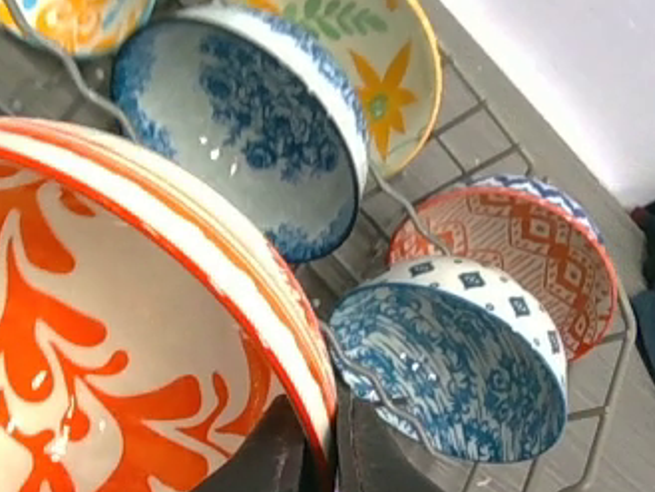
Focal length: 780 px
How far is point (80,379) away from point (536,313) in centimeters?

20.7

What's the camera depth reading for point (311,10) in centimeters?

39.7

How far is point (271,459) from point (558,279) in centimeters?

34.7

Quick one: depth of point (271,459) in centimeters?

10.5

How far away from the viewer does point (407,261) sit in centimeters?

34.4

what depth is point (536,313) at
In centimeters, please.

32.5

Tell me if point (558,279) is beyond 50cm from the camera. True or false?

False

